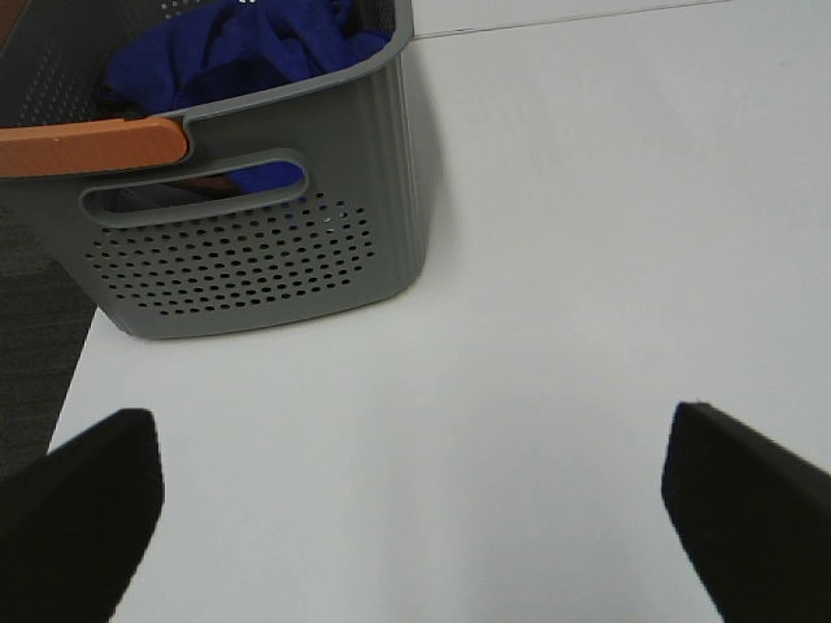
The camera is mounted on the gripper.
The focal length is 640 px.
Q: How far across, left or right, is the grey basket at (x=260, y=247) from the jaws in cm?
A: Left by 8.9 cm
Q: Along the approach axis only, how far from the fingertips to the grey basket at (x=260, y=247) in cm?
A: 27.2 cm
